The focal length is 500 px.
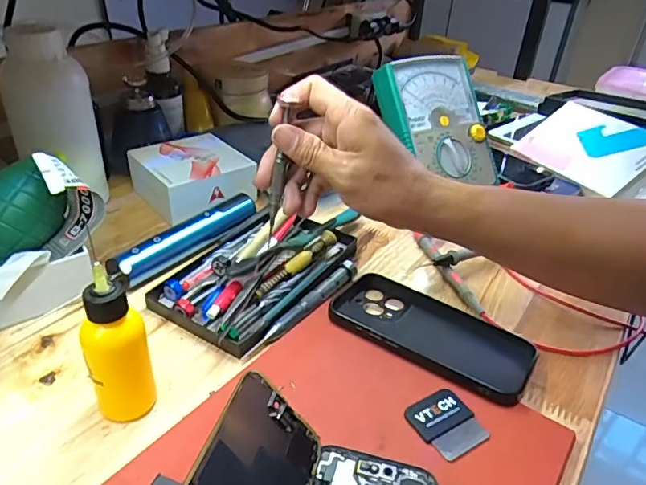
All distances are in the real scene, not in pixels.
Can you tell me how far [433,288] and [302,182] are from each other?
0.16 m

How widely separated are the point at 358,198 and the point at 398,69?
0.23m

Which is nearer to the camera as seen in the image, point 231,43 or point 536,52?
point 231,43

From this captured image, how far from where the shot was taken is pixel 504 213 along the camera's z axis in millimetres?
348

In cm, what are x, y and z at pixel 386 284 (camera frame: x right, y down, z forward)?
(5.4, 3.6, 42.8)

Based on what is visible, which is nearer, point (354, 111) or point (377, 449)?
point (377, 449)

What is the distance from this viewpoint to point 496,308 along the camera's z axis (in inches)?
16.70

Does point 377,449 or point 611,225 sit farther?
point 611,225

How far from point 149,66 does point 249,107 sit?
0.440 ft

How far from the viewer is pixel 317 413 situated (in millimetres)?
314

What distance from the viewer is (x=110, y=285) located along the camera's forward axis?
0.902 ft

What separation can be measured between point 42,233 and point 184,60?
1.060 feet

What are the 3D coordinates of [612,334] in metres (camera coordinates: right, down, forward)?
(0.237, 0.075, 0.411)

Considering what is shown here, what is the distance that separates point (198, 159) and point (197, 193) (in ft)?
0.16

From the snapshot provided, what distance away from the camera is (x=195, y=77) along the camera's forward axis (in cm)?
63.7

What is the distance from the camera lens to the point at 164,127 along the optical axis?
0.59 m

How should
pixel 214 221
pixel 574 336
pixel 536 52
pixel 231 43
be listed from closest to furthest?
pixel 574 336, pixel 214 221, pixel 231 43, pixel 536 52

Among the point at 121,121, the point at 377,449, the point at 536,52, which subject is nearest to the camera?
the point at 377,449

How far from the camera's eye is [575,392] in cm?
35.1

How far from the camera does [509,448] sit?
302 mm

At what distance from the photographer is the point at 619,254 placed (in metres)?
0.34

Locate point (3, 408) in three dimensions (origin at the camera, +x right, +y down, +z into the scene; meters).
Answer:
(-0.199, 0.104, 0.313)

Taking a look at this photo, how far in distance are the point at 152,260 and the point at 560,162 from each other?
49.1cm
